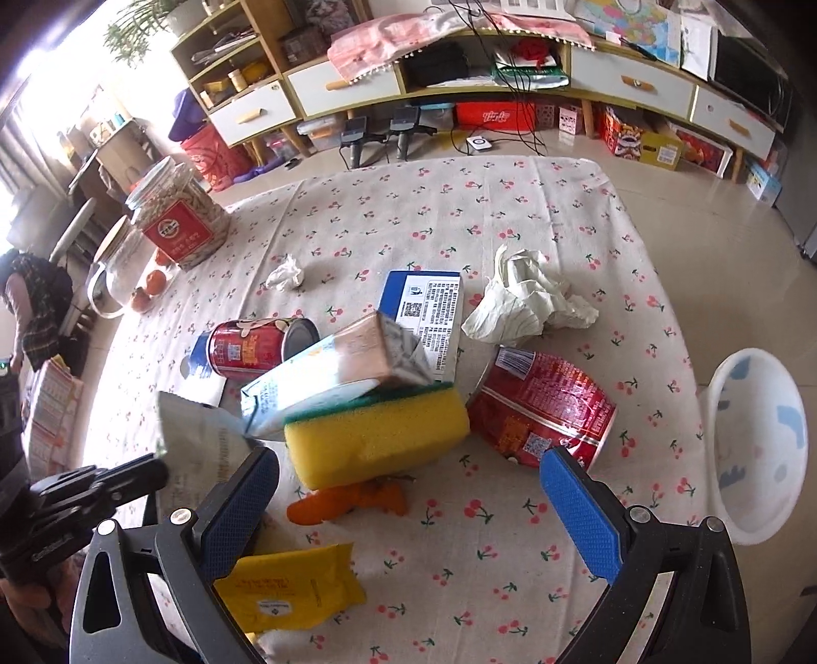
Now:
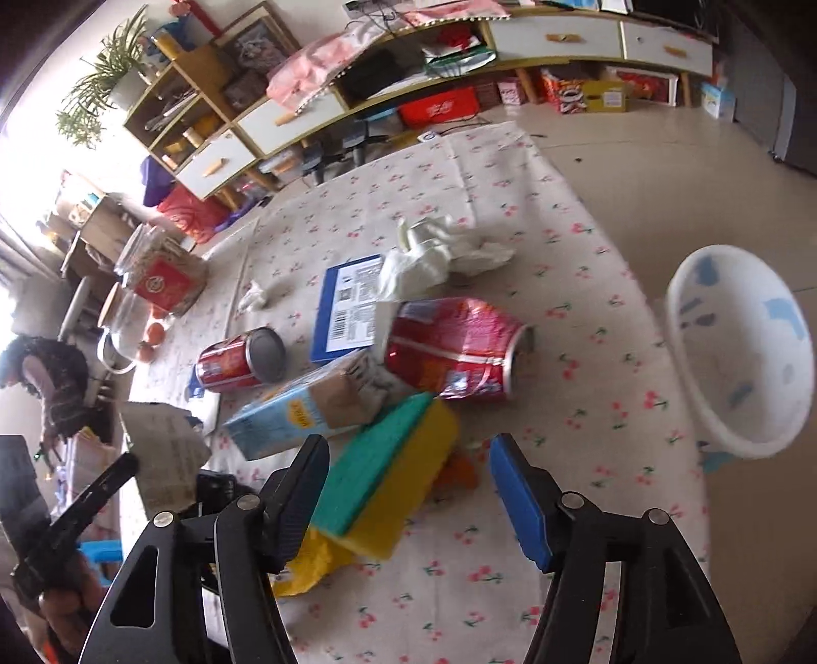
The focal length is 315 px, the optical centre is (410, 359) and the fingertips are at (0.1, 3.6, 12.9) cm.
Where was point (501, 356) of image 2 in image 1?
[595, 437]
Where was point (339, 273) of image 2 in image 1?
[407, 280]
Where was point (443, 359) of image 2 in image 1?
[527, 419]
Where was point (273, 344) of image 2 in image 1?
[310, 341]
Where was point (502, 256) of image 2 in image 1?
[590, 317]
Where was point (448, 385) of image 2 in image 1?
[526, 449]
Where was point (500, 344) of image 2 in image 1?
[596, 424]
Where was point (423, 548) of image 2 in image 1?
[456, 598]
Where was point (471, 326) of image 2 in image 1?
[563, 392]
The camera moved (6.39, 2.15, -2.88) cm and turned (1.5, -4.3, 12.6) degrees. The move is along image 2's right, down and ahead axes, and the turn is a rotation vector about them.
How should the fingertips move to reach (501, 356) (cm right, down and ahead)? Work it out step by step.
In image 1: (595, 437)
Lens distortion: too large to triangulate
Depth ≈ 15.8 cm
Right of the camera = (x - centre x) * depth / focal length = (501 - 410) * 15.8 / 315 = 4.6 cm
Down from the camera = (y - centre y) * depth / focal length = (356 - 359) * 15.8 / 315 = -0.2 cm
From the fingertips = (right, down, depth) - fingertips = (4.6, -0.2, 15.8) - (0.1, 3.6, 12.9) = (4.5, -3.8, 2.9) cm
Would closing now pinch that exact spot? no
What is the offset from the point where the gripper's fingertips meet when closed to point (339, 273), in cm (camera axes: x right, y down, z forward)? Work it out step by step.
In image 1: (407, 280)
Lens distortion: small
With the camera's turn undone = (407, 280) rotated by (-1.5, 4.3, -12.6) degrees = (414, 289)
Disparity in x = 414 - 339 = 75 px
Pixels from centre = 414 - 410 = 4 px
Depth = (focal length * move right - pixels from centre * move ahead) / disparity = (315 * 6.39 - 4 * (-2.88)) / 75 = (2012.85 - (-11.52)) / 75 = 2024.37 / 75 = 27.0 cm
Right of the camera ≈ -6.4 cm
Down from the camera ≈ -7.7 cm
From the fingertips = (right, down, depth) - fingertips = (-6.4, -7.7, 27.0) - (0.1, 3.6, 12.9) = (-6.5, -11.3, 14.1) cm
Would closing now pinch that exact spot? no
